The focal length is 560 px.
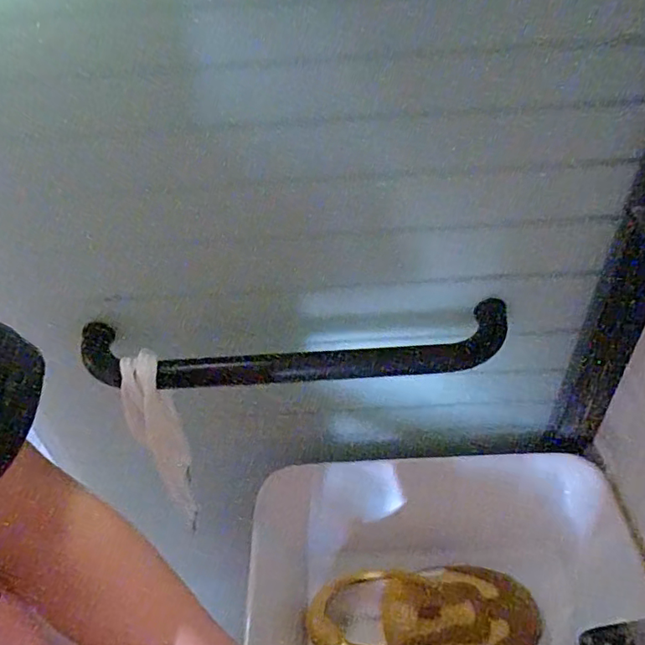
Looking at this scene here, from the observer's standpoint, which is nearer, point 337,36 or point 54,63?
point 337,36

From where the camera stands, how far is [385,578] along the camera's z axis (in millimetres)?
551

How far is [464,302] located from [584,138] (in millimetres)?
153

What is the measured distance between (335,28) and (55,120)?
193 millimetres

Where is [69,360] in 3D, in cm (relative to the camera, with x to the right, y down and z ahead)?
(-20.6, 3.1, 45.5)

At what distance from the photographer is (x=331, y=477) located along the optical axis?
1.885ft

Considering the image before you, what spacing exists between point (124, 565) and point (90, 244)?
231 mm

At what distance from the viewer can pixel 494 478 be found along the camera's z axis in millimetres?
565

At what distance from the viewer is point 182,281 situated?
0.457 metres

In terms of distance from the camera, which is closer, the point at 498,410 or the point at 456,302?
the point at 456,302

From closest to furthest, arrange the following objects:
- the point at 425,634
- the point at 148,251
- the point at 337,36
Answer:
the point at 337,36 → the point at 148,251 → the point at 425,634

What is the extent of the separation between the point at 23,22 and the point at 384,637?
0.565m

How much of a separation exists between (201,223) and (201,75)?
115mm

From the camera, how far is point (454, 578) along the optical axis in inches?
21.55

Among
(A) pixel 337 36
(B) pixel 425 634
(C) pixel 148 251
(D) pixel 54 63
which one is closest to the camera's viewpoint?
(A) pixel 337 36

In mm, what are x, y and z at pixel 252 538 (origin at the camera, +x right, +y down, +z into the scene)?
(-71, 220, 570)

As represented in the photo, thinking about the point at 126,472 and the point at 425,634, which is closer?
the point at 126,472

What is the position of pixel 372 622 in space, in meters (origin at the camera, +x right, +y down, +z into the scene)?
(0.048, 0.288, 0.536)

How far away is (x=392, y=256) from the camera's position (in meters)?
0.439

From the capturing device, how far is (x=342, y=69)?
12.73 inches

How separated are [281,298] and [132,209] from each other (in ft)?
0.449

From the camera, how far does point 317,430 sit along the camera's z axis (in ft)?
1.876

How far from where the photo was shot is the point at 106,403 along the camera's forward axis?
18.02 inches
